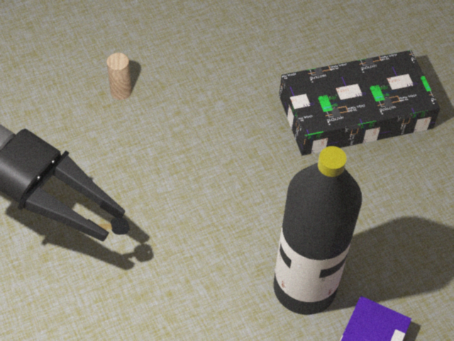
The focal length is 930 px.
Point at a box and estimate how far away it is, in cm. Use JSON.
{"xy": [357, 101], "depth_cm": 139.2}
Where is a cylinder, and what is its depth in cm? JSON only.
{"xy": [119, 76], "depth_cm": 140.0}
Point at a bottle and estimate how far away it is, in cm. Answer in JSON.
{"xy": [316, 234], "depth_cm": 107.3}
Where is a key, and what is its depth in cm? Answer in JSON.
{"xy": [117, 226], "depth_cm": 118.3}
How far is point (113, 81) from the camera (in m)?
1.412
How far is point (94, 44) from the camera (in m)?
1.510
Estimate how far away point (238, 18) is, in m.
1.551
